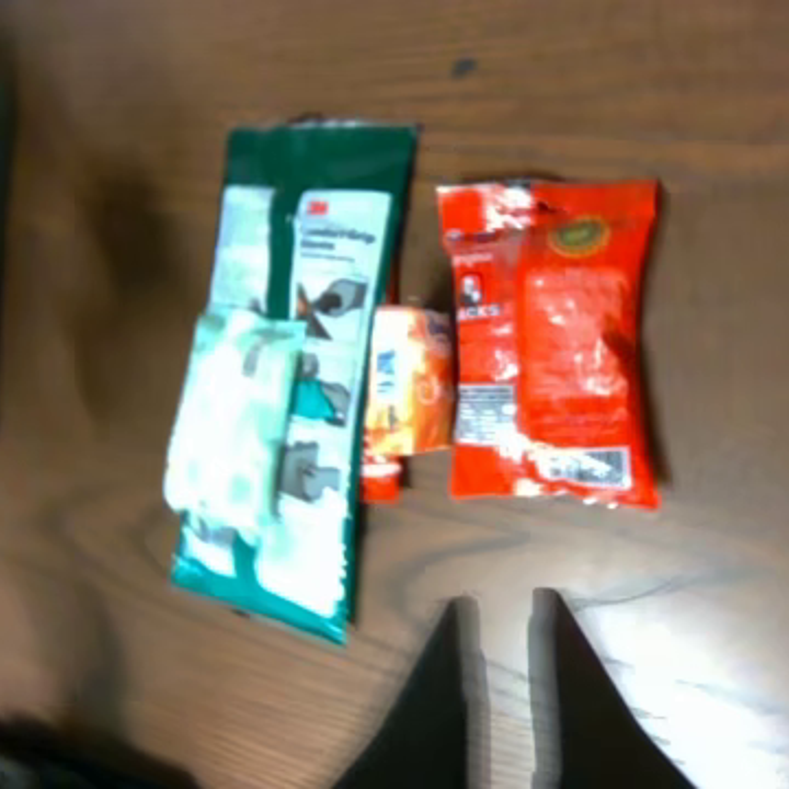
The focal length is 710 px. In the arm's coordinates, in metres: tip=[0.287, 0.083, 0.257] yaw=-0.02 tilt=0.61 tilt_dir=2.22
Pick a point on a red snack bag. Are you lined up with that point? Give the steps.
Red snack bag: at (546, 239)
Where the gripper would land if lowered straight down: (711, 485)
Offset right in the image ~ -0.072 m
Offset up in the image ~ 0.118 m
Image right, in the arm's axes = (cos(yaw), sin(yaw)) = (cos(-0.02), sin(-0.02)) = (1.000, -0.020)
Image up, in the arm's axes = (-sin(yaw), cos(yaw)) = (0.020, 1.000)
Move = offset right * image right + offset up * image up = -0.072 * (1.000, -0.020) + 0.118 * (0.020, 1.000) = (-0.070, 0.119) m
Target = tip + move = (0.287, 0.083) + (-0.070, 0.119) = (0.217, 0.202) m
Length of the move = sqrt((-0.070)**2 + 0.119**2) = 0.138 m
Lined up (within 0.02 m)? 0.138 >= 0.02, so no
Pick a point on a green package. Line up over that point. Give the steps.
Green package: at (316, 174)
Where the gripper would land if lowered straight down: (711, 485)
Offset right in the image ~ -0.219 m
Offset up in the image ~ 0.174 m
Image right, in the arm's axes = (cos(yaw), sin(yaw)) = (cos(-0.02), sin(-0.02)) = (1.000, -0.020)
Image up, in the arm's axes = (-sin(yaw), cos(yaw)) = (0.020, 1.000)
Move = offset right * image right + offset up * image up = -0.219 * (1.000, -0.020) + 0.174 * (0.020, 1.000) = (-0.216, 0.178) m
Target = tip + move = (0.287, 0.083) + (-0.216, 0.178) = (0.071, 0.261) m
Length of the move = sqrt((-0.216)**2 + 0.178**2) = 0.280 m
Lined up to begin with (within 0.02 m)? 0.280 >= 0.02, so no
